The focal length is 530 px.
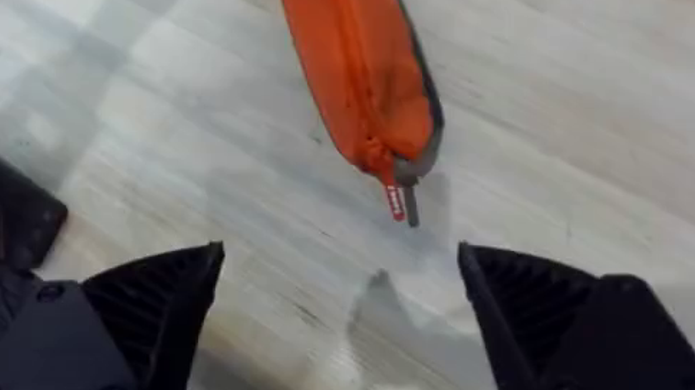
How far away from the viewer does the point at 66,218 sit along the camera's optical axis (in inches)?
18.94

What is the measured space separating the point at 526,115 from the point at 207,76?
268mm

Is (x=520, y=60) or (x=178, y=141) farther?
(x=178, y=141)

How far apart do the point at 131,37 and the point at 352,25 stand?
253mm

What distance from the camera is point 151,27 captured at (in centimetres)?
48.0

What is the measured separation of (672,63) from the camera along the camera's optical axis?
37.4 centimetres

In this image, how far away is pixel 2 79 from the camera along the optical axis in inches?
20.30

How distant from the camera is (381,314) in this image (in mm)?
404

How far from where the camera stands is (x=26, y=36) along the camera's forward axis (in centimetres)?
51.3

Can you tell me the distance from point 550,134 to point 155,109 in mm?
332

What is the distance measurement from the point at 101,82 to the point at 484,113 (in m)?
0.347

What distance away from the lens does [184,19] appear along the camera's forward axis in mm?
473

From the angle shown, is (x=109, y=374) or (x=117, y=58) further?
(x=117, y=58)

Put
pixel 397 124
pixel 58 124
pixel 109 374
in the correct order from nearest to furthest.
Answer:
pixel 109 374, pixel 397 124, pixel 58 124

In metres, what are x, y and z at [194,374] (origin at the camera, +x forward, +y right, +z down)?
(0.436, -0.129, 0.152)

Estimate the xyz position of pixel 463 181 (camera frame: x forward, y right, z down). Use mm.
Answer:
(399, 87, -10)

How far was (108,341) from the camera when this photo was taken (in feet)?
0.397

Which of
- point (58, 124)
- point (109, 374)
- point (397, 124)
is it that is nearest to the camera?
point (109, 374)

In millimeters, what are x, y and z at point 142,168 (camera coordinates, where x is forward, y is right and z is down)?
(467, -183, -24)

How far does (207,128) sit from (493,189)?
245mm

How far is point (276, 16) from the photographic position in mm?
452

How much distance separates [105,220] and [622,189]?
0.425 metres

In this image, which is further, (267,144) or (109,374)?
(267,144)
